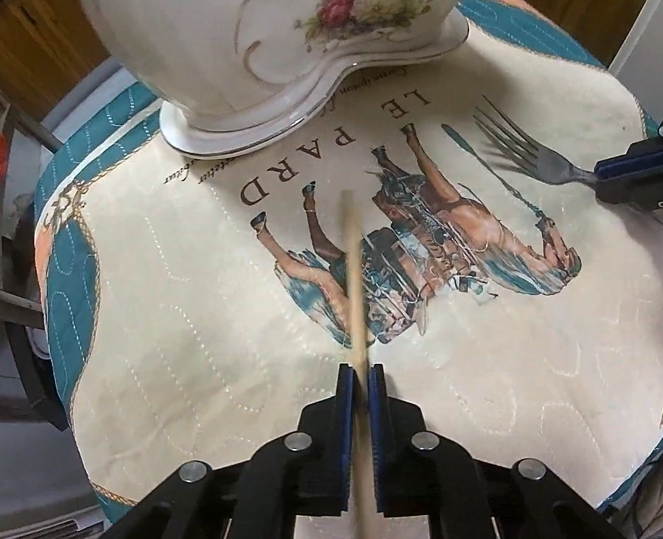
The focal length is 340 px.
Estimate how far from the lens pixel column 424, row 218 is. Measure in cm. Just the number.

14.1

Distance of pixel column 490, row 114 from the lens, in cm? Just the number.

15.6

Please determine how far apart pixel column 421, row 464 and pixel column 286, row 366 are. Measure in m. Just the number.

0.073

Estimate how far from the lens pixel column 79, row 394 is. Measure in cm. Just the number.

13.8

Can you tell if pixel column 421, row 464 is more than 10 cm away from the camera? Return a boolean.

false

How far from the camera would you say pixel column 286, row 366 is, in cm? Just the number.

13.0

